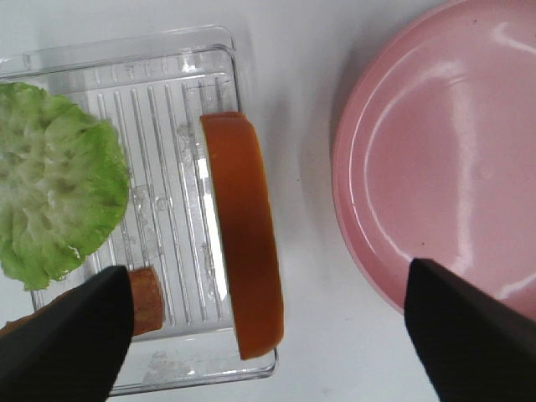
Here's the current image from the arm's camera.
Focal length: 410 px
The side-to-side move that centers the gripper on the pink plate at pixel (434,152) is 4.4 inches right.
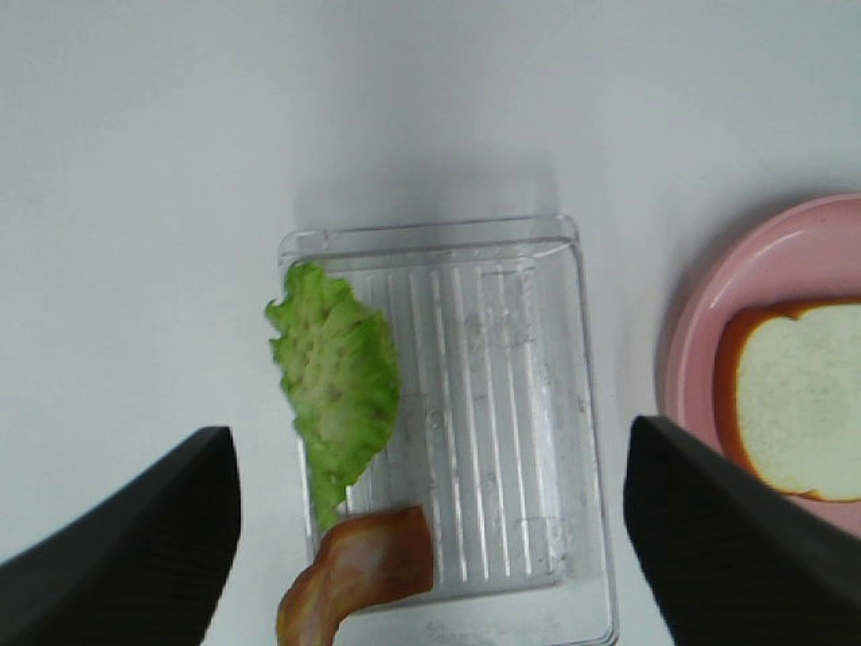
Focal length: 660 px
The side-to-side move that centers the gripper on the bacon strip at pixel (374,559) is 0.9 inches left.
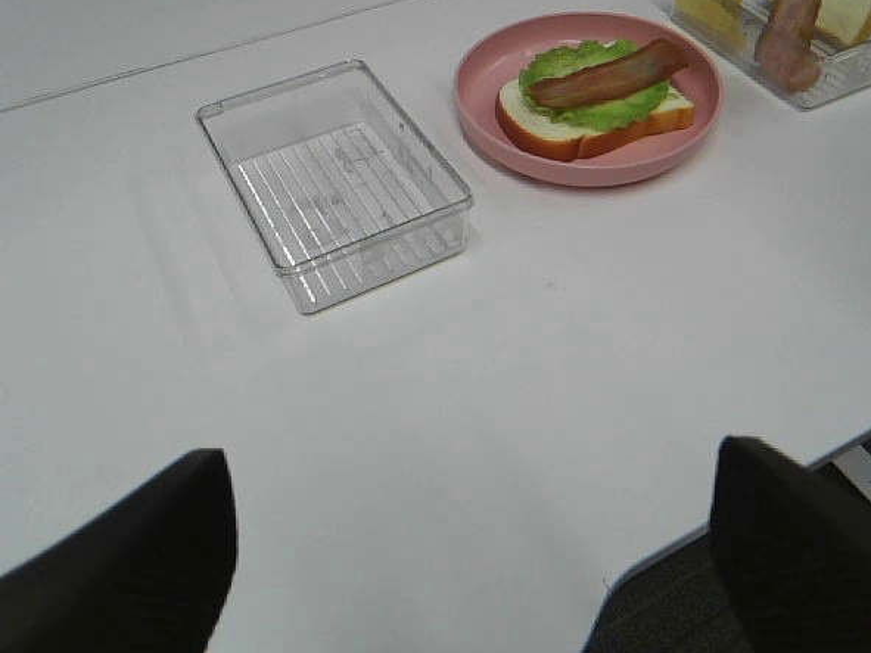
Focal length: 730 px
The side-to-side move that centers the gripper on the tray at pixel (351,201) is 3.2 inches left.
